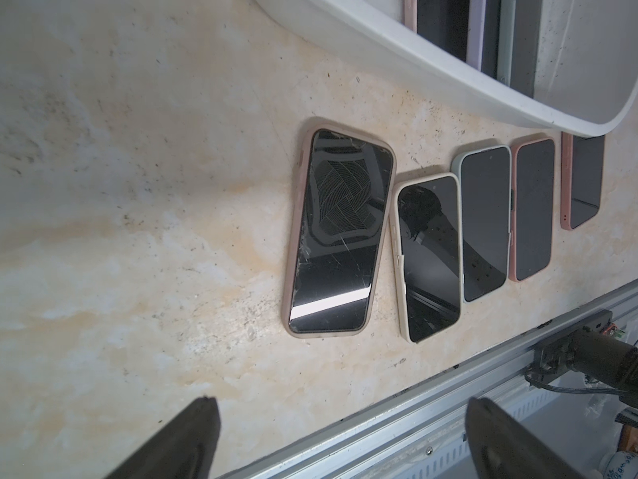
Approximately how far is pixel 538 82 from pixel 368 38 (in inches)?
9.60

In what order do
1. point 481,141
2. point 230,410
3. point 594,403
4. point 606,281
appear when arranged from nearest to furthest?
point 230,410
point 481,141
point 606,281
point 594,403

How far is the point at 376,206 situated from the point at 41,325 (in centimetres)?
22.7

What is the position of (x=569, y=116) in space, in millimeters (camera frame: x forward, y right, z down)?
(183, 177, -81)

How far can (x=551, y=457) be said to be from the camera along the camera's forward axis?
57mm

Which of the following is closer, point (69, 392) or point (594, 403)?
point (69, 392)

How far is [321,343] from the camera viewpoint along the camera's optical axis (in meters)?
0.230

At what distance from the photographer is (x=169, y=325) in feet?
0.602

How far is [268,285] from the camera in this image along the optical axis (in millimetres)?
204

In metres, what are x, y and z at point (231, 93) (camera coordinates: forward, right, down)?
(0.176, -0.055, -0.086)

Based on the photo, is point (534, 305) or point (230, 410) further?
point (534, 305)

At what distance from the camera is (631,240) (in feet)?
1.383

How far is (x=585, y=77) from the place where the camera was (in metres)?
0.240

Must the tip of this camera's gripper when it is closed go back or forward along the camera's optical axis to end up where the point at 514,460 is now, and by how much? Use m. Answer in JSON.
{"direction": "back", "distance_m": 0.034}

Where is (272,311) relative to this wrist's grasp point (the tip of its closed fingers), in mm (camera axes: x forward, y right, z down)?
(116, -41, -2)

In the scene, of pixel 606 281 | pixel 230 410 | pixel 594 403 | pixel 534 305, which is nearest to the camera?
pixel 230 410

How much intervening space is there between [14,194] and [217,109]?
0.365 ft

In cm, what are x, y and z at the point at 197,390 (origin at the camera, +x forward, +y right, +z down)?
(19.6, -8.9, 10.4)

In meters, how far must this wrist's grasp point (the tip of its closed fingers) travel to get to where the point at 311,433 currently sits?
0.185

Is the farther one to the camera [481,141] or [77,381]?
[481,141]

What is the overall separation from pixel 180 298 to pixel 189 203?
2.35 inches

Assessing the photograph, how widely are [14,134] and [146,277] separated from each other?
0.088 meters

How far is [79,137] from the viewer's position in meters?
0.153

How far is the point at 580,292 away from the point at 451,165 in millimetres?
337

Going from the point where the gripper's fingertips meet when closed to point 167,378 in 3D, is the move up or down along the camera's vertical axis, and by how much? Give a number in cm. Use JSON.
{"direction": "down", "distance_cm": 3.6}

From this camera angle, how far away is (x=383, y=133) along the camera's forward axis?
0.222 m

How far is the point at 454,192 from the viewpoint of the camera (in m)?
0.248
